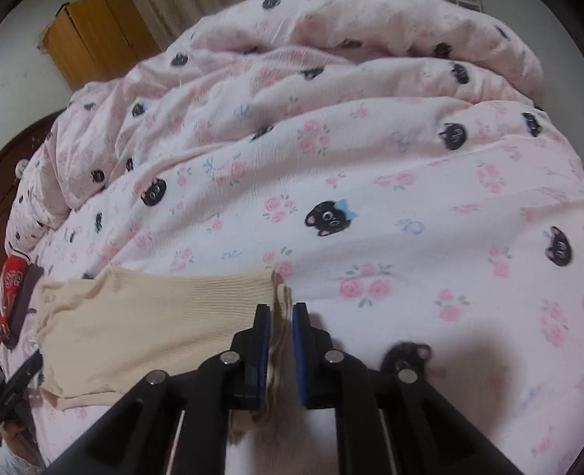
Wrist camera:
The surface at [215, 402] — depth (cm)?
approximately 5.6 cm
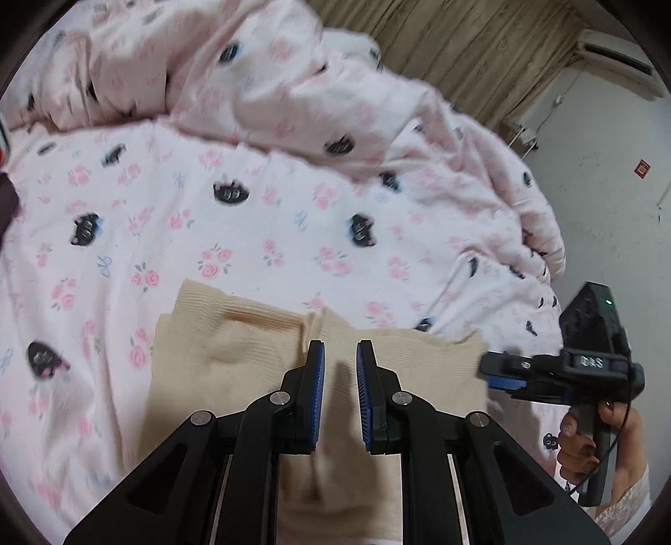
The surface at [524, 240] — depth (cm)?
approximately 42.1 cm
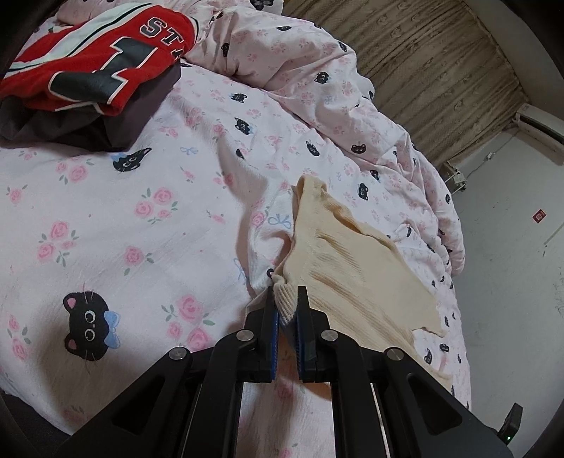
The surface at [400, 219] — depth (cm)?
approximately 40.5 cm
